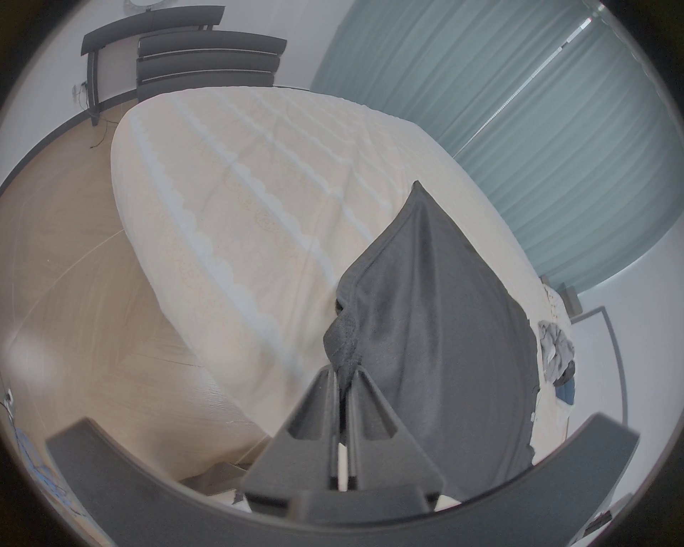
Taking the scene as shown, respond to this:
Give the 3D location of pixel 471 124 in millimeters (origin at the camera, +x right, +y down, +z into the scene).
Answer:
(951, -1086, 932)

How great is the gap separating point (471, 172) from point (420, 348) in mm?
1595

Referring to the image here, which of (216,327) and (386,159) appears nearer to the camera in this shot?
(216,327)

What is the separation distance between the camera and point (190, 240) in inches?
4.75

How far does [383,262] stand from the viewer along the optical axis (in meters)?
0.196

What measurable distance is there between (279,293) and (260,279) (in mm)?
19

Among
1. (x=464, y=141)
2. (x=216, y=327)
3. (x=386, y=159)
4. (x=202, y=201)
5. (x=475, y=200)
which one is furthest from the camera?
(x=464, y=141)

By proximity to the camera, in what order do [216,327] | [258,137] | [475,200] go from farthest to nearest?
[475,200] → [258,137] → [216,327]

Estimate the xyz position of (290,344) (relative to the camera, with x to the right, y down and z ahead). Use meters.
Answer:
(-0.036, 0.051, 0.126)

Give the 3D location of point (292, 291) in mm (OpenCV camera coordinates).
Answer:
(-38, 14, 142)

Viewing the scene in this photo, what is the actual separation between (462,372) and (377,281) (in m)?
0.148

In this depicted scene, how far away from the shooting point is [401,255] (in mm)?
216

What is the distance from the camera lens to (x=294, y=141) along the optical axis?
23.4 centimetres

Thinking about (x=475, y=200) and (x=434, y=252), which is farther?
(x=475, y=200)

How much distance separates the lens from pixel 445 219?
0.335 m

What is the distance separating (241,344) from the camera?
0.372ft

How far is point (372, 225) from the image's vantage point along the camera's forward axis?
0.733 ft

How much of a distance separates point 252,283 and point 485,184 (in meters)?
1.687

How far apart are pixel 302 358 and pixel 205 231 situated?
0.415 ft

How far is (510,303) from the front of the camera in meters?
0.326

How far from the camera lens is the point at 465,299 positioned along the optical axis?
24.2cm

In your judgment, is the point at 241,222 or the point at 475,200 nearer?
the point at 241,222

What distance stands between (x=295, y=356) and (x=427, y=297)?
15.8 centimetres
